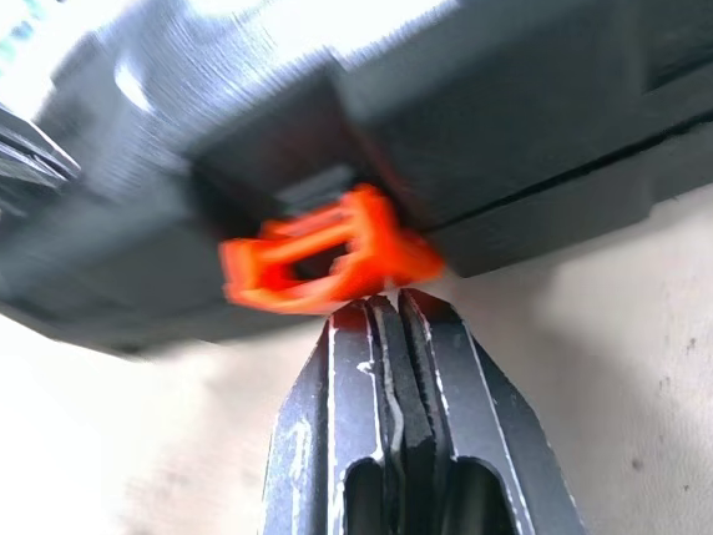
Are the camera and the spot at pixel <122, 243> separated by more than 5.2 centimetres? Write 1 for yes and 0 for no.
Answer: 1
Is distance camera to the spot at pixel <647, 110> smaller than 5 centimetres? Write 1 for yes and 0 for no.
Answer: 0
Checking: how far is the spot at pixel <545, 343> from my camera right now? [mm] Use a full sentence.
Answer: The camera is separated from the spot at pixel <545, 343> by 97 millimetres.
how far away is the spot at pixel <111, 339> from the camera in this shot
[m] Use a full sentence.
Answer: The depth of the spot at pixel <111, 339> is 0.141 metres.
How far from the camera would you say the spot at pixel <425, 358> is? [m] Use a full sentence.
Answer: From the viewpoint of this photo, the spot at pixel <425, 358> is 0.069 metres away.
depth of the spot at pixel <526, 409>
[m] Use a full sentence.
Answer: The spot at pixel <526, 409> sits 0.063 metres from the camera.
